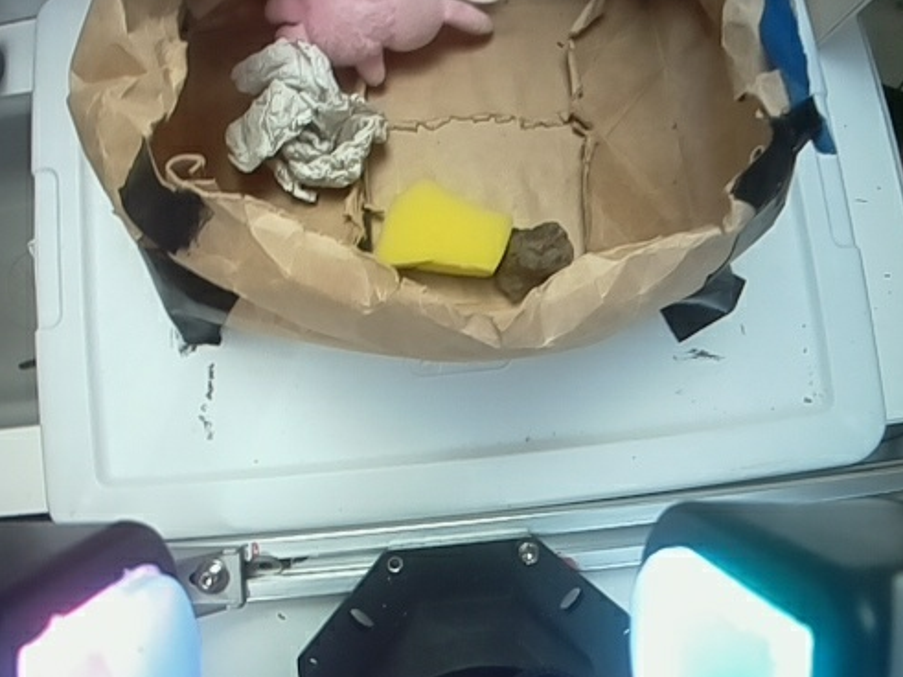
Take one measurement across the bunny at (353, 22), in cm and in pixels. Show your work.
Physical span ≈ 10.1 cm
Endpoints: (278, 30), (483, 11)
Apparent span = √((483 - 278)² + (30 - 11)²) = 206 px
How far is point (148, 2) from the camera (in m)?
0.21
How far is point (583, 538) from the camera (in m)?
0.29
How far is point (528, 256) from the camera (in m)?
0.27
